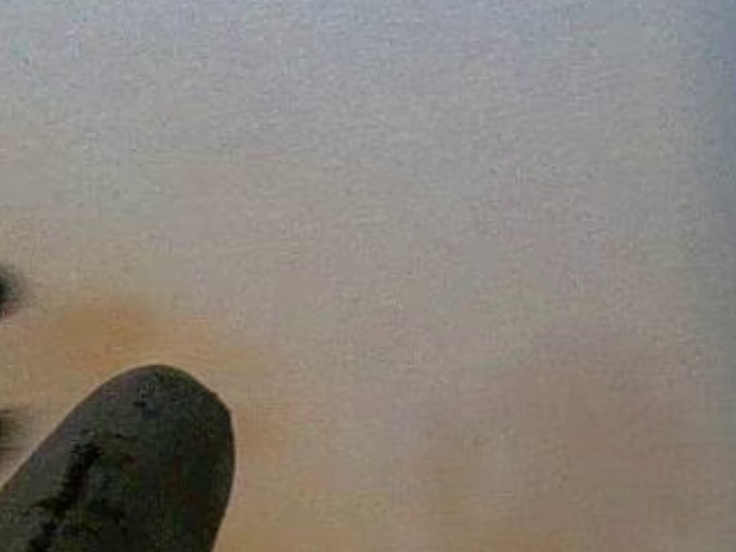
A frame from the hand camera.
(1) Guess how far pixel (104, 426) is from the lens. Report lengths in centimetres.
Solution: approx. 8.4 centimetres
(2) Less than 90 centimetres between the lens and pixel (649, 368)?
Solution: yes
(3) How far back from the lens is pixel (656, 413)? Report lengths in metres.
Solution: approx. 0.363 metres
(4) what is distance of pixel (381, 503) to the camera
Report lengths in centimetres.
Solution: approx. 41.7 centimetres
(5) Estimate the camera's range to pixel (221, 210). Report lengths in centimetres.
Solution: approx. 34.9 centimetres
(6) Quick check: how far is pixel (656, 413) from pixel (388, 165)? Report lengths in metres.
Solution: approx. 0.150 metres
